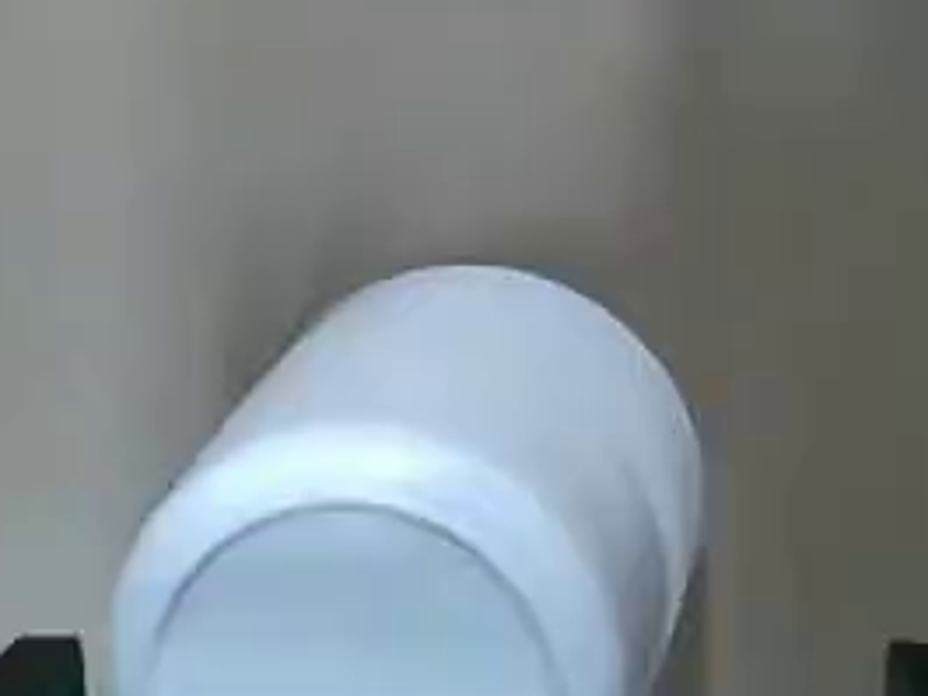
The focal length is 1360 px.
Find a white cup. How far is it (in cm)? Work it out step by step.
Position in the image: (400, 603)
Edges: (162, 501), (647, 695)
Size in the image = √((647 − 162)² + (695 − 501)²) = 522 px
Physical size ≈ 5.6 cm
Depth = focal length × physical size / size in the image = 1360 × 5.6 / 522 = 14.6 cm
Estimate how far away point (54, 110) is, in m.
0.221
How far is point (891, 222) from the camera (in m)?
0.212
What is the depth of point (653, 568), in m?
0.167
